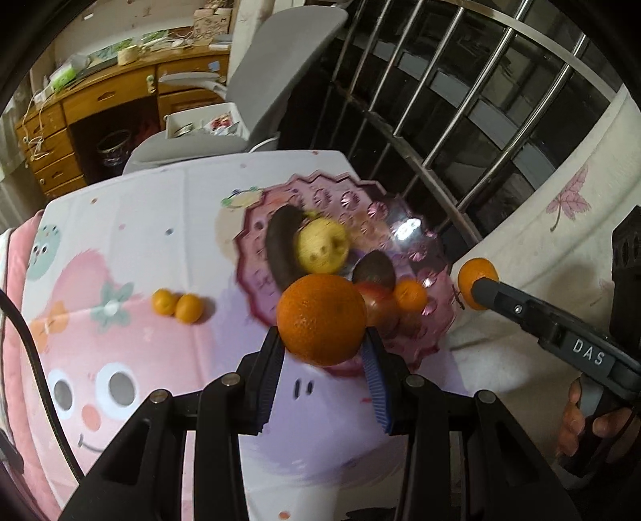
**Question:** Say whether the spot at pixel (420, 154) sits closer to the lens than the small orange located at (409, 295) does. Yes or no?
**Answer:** No.

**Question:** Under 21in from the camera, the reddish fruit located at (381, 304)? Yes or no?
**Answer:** Yes.

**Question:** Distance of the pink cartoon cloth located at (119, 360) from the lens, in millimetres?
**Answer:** Roughly 206mm.

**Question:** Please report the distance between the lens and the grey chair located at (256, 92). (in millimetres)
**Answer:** Roughly 500mm.

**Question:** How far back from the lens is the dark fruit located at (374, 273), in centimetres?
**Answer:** Roughly 28.8cm.

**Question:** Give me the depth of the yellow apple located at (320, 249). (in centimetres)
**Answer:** Roughly 27.4cm.

